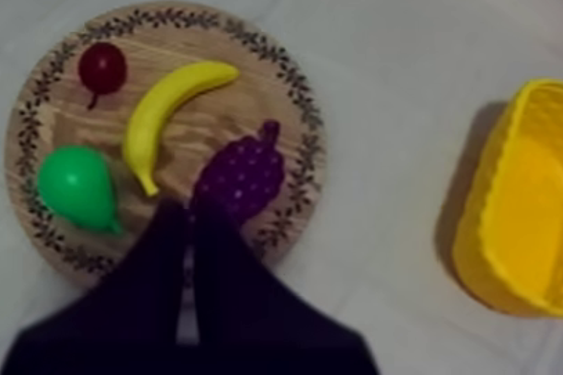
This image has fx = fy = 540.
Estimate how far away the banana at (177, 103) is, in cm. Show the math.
Actual span ≈ 12.6 cm
Opposite edges: (131, 172), (207, 61)
Span in pixels = sqrt((207 - 131)^2 + (172 - 61)^2) = 135 px
Depth = focal length * actual span / span in pixels = 540 * 12.6 / 135 = 50.4 cm
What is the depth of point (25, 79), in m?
0.53
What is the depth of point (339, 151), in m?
0.52
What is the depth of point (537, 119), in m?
0.49
